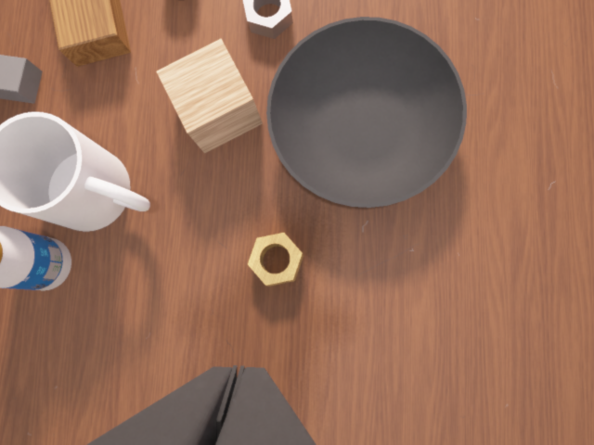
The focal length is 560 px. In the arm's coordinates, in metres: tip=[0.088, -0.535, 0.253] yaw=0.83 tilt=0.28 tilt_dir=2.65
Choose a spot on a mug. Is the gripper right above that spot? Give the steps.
Mug: pixel (47, 167)
Going straight down, the gripper lands at: (304, 331)
Error right in the picture ≈ -0.218 m
Error up in the picture ≈ 0.134 m
Picture right, in the arm's axes = (cos(yaw), sin(yaw)) = (cos(0.83), sin(0.83)) = (0.675, 0.738)
Picture up, in the arm's axes = (-sin(yaw), cos(yaw)) = (-0.738, 0.675)
Move = error right * picture right + error up * picture up = -0.218 * (0.675, 0.738) + 0.134 * (-0.738, 0.675) = (-0.246, -0.070) m
Goal = tip + move = (0.088, -0.535) + (-0.246, -0.070) = (-0.158, -0.605) m
Distance to move = sqrt((-0.246)^2 + (-0.070)^2) = 0.256 m
Lined up (within 0.02 m)? 0.256 >= 0.02, so no
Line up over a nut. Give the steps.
Nut: pixel (261, 251)
Going straight down, the gripper lands at: (304, 331)
Error right in the picture ≈ -0.035 m
Error up in the picture ≈ 0.063 m
Picture right, in the arm's axes = (cos(yaw), sin(yaw)) = (cos(0.83), sin(0.83)) = (0.675, 0.738)
Picture up, in the arm's axes = (-sin(yaw), cos(yaw)) = (-0.738, 0.675)
Move = error right * picture right + error up * picture up = -0.035 * (0.675, 0.738) + 0.063 * (-0.738, 0.675) = (-0.070, 0.017) m
Goal = tip + move = (0.088, -0.535) + (-0.070, 0.017) = (0.018, -0.518) m
Distance to move = sqrt((-0.070)^2 + 0.017^2) = 0.072 m
Already lined up (within 0.02 m)? 0.072 >= 0.02, so no
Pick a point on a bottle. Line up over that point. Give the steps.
Bottle: pixel (10, 259)
Going straight down, the gripper lands at: (304, 331)
Error right in the picture ≈ -0.204 m
Error up in the picture ≈ 0.050 m
Picture right, in the arm's axes = (cos(yaw), sin(yaw)) = (cos(0.83), sin(0.83)) = (0.675, 0.738)
Picture up, in the arm's axes = (-sin(yaw), cos(yaw)) = (-0.738, 0.675)
Move = error right * picture right + error up * picture up = -0.204 * (0.675, 0.738) + 0.050 * (-0.738, 0.675) = (-0.175, -0.117) m
Goal = tip + move = (0.088, -0.535) + (-0.175, -0.117) = (-0.087, -0.652) m
Distance to move = sqrt((-0.175)^2 + (-0.117)^2) = 0.211 m
Already lined up (within 0.02 m)? 0.211 >= 0.02, so no
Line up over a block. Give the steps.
Block: pixel (210, 96)
Going straight down, the gripper lands at: (304, 331)
Error right in the picture ≈ -0.073 m
Error up in the picture ≈ 0.179 m
Picture right, in the arm's axes = (cos(yaw), sin(yaw)) = (cos(0.83), sin(0.83)) = (0.675, 0.738)
Picture up, in the arm's axes = (-sin(yaw), cos(yaw)) = (-0.738, 0.675)
Move = error right * picture right + error up * picture up = -0.073 * (0.675, 0.738) + 0.179 * (-0.738, 0.675) = (-0.181, 0.067) m
Goal = tip + move = (0.088, -0.535) + (-0.181, 0.067) = (-0.093, -0.468) m
Distance to move = sqrt((-0.181)^2 + 0.067^2) = 0.193 m
Already lined up (within 0.02 m)? 0.193 >= 0.02, so no
